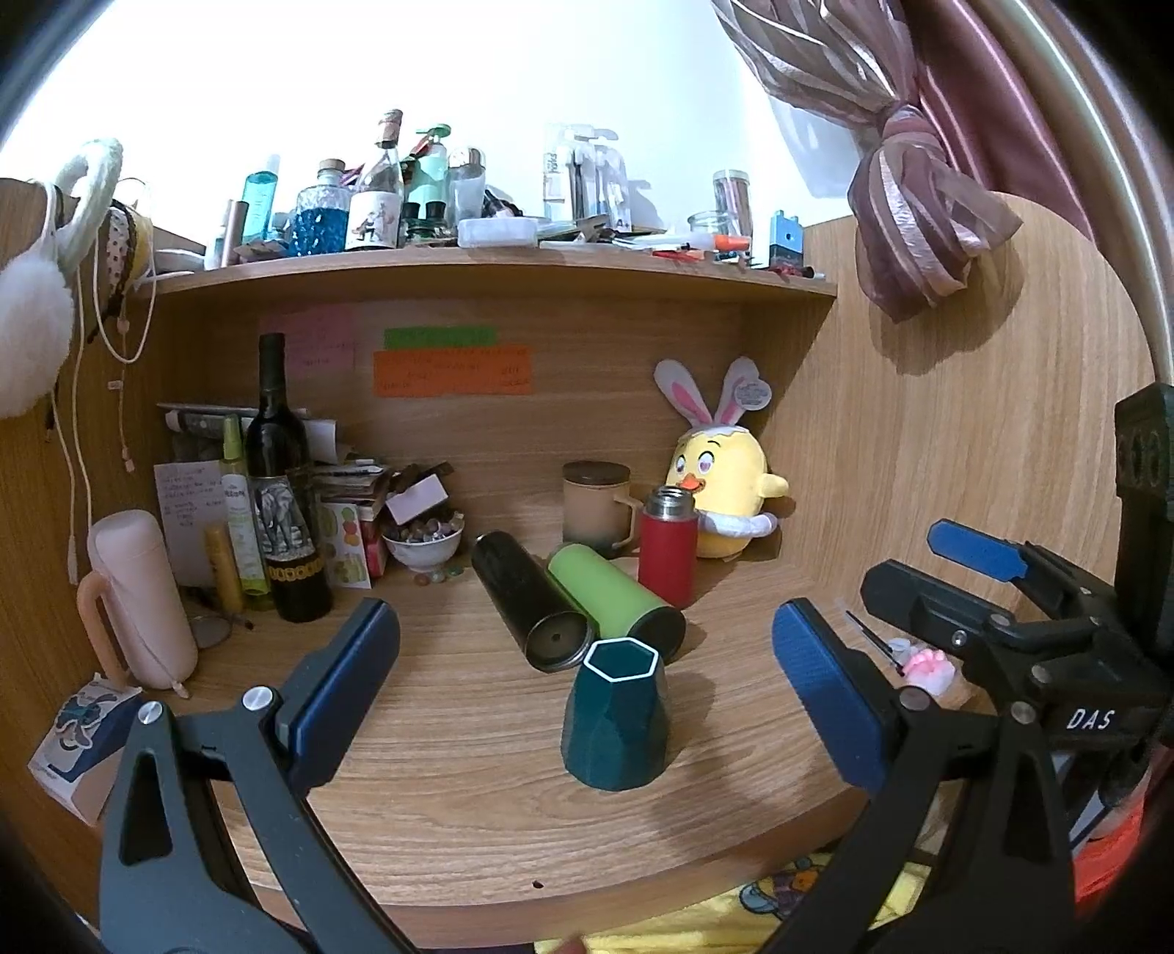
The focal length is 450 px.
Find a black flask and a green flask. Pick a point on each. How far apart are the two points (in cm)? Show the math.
Black flask: pixel (529, 610), depth: about 37.0 cm
Green flask: pixel (613, 599), depth: about 38.4 cm
Gap across the image: about 7.3 cm
Depth gap = 38.4 - 37.0 = 1.4 cm
Distance = sqrt(gap across the image^2 + depth gap^2) = sqrt(7.3^2 + 1.4^2) = 7.4 cm
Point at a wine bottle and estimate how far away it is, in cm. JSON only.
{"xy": [283, 500], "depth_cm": 35.9}
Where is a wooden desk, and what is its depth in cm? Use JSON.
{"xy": [456, 778], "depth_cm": 24.1}
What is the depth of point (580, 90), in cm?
50.7
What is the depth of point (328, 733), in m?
0.065
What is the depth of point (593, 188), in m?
0.504
